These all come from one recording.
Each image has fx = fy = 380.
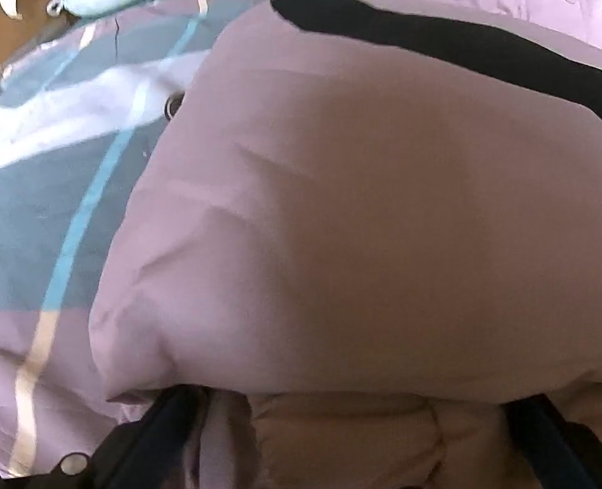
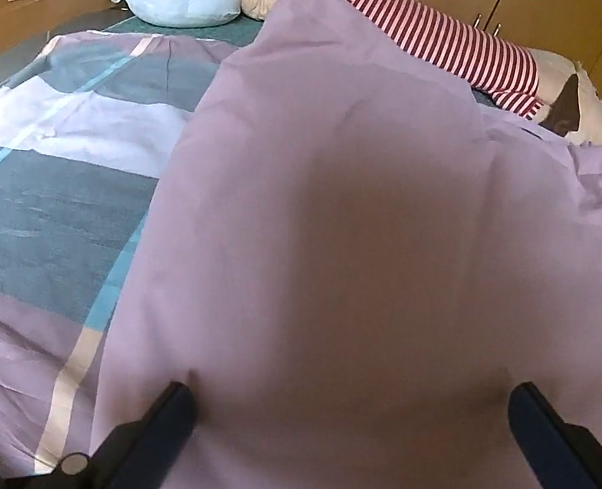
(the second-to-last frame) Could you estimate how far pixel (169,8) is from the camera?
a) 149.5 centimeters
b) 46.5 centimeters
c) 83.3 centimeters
b

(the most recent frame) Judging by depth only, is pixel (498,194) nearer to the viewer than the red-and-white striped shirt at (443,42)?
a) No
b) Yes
b

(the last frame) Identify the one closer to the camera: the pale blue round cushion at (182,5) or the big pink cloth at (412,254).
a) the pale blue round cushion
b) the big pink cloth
b

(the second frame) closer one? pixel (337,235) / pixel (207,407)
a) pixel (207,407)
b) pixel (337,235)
a

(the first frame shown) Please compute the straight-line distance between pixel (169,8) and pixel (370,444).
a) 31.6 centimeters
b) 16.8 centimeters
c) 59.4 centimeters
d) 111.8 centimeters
c

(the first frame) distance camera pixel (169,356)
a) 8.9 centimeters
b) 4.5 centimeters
a

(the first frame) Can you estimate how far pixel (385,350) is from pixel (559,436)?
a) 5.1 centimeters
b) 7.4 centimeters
a

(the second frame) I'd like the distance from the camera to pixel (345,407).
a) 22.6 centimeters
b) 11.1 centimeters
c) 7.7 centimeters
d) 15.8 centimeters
b

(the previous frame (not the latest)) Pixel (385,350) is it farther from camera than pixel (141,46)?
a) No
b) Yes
a

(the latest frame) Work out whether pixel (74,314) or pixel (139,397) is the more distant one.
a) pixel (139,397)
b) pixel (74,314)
b

